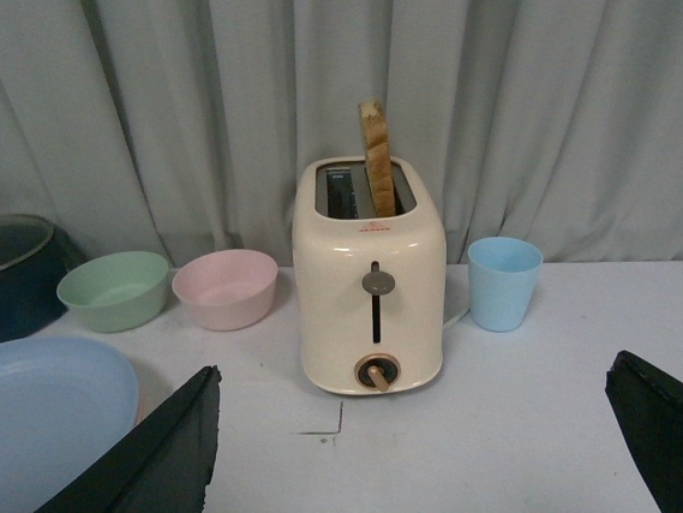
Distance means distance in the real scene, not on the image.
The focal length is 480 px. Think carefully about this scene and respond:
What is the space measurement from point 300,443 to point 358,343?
96 millimetres

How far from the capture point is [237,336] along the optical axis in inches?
20.49

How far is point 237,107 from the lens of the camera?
1.649ft

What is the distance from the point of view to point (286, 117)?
1.704 feet

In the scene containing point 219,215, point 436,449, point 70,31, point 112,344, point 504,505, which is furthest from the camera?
point 219,215

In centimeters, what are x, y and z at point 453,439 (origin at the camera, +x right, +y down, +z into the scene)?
(9.2, 15.1, 39.0)

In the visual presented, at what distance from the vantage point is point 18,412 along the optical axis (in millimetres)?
429

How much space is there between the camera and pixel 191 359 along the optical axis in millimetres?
494

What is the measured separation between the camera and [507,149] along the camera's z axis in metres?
0.522

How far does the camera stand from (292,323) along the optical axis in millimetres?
536

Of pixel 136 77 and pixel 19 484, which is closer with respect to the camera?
pixel 19 484

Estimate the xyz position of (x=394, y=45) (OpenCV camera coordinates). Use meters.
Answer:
(0.052, -0.206, 0.465)

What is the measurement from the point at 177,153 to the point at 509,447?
1.491 ft

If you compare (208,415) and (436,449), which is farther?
(436,449)

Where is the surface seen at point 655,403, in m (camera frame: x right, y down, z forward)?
(0.054, 0.025, 0.080)

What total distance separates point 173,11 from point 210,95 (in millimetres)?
86

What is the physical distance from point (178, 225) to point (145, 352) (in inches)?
6.65

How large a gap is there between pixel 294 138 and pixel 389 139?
10.5 cm

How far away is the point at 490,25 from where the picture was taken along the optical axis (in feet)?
1.551

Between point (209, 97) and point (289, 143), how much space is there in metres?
0.097

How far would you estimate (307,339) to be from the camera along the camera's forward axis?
405mm

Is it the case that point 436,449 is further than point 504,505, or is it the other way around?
point 436,449

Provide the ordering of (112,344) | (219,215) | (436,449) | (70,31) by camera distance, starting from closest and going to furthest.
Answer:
(436,449) < (70,31) < (112,344) < (219,215)
